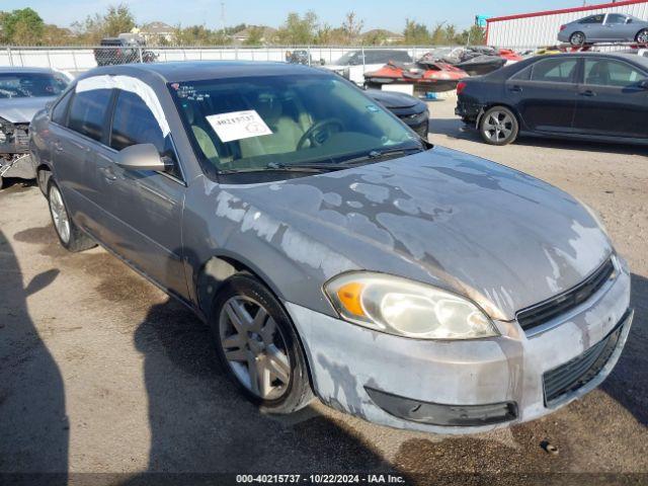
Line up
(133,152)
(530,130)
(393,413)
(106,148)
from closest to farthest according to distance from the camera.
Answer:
1. (393,413)
2. (133,152)
3. (106,148)
4. (530,130)

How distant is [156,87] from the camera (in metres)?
3.25

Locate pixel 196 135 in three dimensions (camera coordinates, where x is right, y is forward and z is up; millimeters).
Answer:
(-698, 2980, 593)

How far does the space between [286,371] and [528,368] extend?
1.05 meters

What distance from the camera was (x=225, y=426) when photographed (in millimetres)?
2633

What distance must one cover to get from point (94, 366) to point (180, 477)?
1141 millimetres

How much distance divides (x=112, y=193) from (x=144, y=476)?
190 cm

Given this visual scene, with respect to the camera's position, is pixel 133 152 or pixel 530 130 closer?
pixel 133 152

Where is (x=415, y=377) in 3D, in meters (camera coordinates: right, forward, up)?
(0.35, 2.07, -0.51)

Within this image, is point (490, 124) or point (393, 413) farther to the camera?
point (490, 124)

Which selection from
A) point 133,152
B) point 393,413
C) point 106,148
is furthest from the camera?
point 106,148

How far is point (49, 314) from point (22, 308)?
0.90 feet

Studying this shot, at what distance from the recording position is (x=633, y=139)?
27.2 ft

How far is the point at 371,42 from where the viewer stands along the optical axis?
47969mm

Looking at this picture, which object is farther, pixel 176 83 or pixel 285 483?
pixel 176 83

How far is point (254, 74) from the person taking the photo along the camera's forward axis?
3.52m

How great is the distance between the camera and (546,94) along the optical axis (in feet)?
29.1

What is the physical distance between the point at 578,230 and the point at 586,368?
653 millimetres

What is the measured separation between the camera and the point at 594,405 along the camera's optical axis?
2.73 metres

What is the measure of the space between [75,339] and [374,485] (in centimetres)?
219

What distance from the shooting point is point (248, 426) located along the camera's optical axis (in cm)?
263

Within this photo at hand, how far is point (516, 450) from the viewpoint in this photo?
8.11 ft

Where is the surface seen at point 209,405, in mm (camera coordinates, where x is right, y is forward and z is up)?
(-591, 2789, -836)
